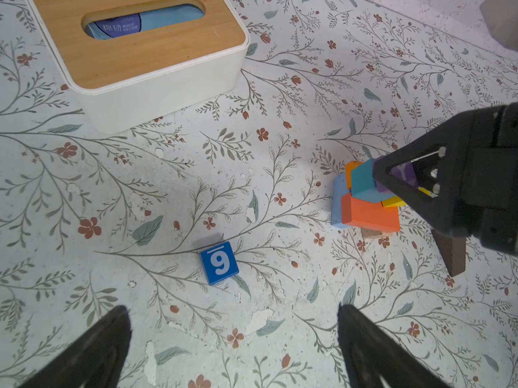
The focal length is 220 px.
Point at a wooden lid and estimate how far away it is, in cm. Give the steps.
Location: (100, 62)
Endpoints: (54, 43), (242, 43)
Apparent size = 242 − 54 = 188 px
Actual size ≈ 16.4 cm
Distance from the camera = focal length × actual size ÷ apparent size = 220 × 16.4 ÷ 188 = 19.2 cm
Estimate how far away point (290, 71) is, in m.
0.317
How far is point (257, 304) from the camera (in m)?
0.219
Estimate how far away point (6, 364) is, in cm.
16.3
